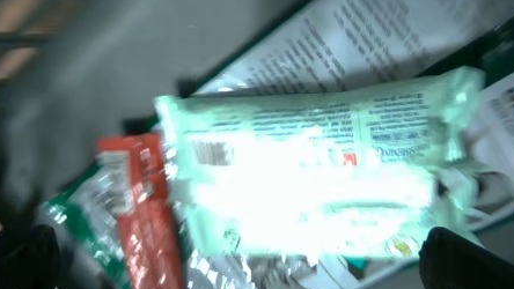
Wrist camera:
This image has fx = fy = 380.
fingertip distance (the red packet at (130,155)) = 12cm.
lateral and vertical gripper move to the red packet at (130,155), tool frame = 5cm to the left, then 3cm down.
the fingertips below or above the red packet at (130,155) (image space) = Below.
